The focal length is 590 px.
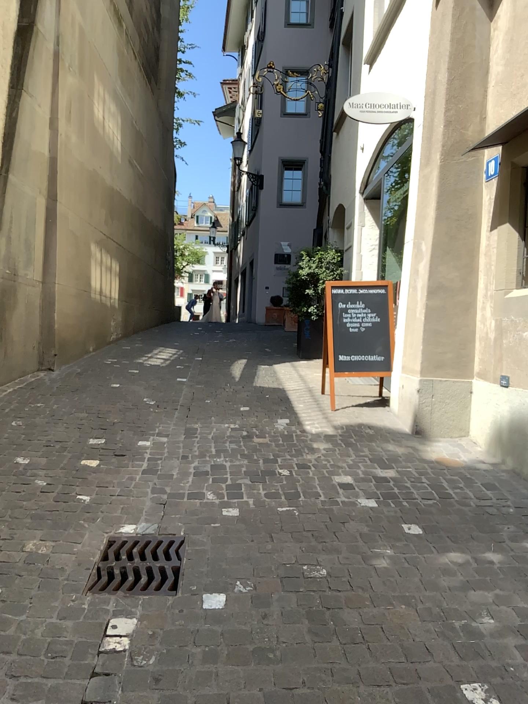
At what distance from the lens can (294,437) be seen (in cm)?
449

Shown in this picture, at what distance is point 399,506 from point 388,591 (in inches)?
35.0

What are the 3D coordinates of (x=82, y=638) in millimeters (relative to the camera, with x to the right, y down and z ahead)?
(-639, 1008, 2061)

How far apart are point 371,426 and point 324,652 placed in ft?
9.36

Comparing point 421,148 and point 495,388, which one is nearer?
point 495,388

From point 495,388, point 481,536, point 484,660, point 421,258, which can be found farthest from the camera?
point 421,258

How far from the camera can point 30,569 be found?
8.14 ft

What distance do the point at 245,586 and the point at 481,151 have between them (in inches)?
140

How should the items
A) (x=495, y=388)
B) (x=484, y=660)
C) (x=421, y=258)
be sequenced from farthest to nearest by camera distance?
(x=421, y=258) > (x=495, y=388) > (x=484, y=660)

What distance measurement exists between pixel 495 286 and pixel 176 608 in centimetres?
330

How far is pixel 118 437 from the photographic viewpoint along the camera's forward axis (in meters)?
4.28

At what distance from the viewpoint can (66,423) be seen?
4.48 m

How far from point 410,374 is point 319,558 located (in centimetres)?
241

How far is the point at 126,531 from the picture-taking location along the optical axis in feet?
9.35

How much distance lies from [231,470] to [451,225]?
98.0 inches

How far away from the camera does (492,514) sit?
3174 mm

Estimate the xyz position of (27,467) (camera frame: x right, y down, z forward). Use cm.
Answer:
(-143, 71, 355)

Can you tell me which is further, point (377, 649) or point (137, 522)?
point (137, 522)

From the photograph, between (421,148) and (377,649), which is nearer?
(377,649)

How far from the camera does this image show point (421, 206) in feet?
15.7

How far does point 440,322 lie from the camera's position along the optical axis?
4551 millimetres

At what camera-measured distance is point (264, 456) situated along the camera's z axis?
13.2ft

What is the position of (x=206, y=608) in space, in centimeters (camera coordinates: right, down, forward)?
(-23, 100, 228)
